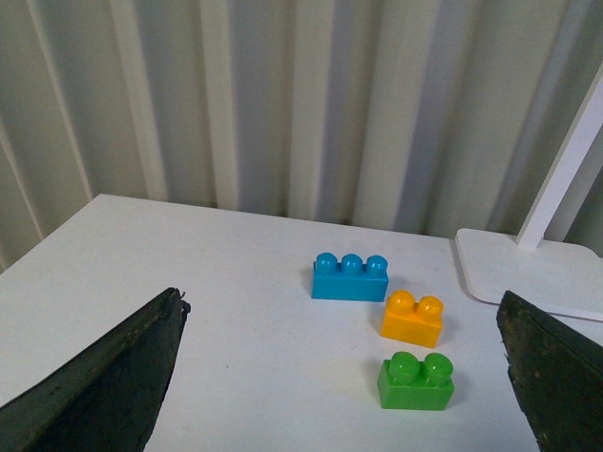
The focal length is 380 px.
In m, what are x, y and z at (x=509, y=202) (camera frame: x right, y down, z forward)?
(0.371, -0.042, 0.675)

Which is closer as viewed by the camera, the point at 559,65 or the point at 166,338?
the point at 166,338

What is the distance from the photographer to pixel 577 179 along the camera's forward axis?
57.2 cm

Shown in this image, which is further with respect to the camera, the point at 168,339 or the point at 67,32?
the point at 67,32

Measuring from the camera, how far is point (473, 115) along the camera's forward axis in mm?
607

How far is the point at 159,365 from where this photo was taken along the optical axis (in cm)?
8.5

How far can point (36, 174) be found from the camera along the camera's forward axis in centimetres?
81.9

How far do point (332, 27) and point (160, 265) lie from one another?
0.425 meters

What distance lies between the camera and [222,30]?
565mm

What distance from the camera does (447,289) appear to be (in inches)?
21.25

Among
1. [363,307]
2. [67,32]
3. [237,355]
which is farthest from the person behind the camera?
[67,32]

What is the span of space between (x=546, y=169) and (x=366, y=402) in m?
0.491

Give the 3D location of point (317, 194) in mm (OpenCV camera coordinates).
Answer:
(29, -58, 700)

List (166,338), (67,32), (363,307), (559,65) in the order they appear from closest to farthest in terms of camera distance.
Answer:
1. (166,338)
2. (363,307)
3. (559,65)
4. (67,32)

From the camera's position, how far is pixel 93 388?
0.064 metres

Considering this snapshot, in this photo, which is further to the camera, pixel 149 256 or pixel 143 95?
pixel 143 95

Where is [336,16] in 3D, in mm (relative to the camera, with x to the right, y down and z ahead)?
(50, -300, 546)

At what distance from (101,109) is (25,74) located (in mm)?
139

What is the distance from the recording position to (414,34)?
54.5 centimetres

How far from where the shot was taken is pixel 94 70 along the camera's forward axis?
66.7 centimetres

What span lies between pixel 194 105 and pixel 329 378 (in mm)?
518

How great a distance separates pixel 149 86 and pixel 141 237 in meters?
0.254

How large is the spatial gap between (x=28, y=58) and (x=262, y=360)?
669 millimetres
